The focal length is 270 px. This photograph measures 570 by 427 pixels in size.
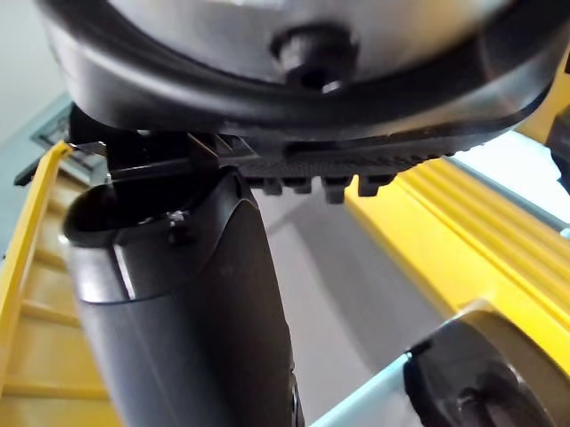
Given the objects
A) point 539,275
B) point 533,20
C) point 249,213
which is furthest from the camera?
point 539,275

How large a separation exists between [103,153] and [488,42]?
0.090 m

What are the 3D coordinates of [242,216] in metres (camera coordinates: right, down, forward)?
(-0.012, 0.000, 0.071)

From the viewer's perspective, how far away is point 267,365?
73 mm

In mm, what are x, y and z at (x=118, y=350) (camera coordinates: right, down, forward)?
(-38, 29, 60)

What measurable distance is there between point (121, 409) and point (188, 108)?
0.076 m

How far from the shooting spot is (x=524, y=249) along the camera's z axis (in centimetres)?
17.3

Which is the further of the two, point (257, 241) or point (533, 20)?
point (257, 241)

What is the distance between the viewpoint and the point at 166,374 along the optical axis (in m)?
0.060

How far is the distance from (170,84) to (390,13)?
0.128 feet

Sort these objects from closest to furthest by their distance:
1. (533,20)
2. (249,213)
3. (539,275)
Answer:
(533,20), (249,213), (539,275)

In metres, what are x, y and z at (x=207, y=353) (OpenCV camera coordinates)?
(-0.018, 0.030, 0.060)

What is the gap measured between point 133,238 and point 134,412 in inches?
1.80

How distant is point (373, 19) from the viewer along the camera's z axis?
0.043m

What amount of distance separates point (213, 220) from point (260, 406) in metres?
0.052

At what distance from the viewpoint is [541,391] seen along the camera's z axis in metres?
0.179

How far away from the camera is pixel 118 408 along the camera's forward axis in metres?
0.070

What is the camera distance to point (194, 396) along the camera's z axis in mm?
62

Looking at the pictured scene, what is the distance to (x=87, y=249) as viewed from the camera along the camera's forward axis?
5.4 centimetres

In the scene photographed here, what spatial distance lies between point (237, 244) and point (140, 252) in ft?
0.069

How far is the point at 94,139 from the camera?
0.069m

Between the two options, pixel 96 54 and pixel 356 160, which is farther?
pixel 356 160

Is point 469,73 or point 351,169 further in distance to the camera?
point 351,169
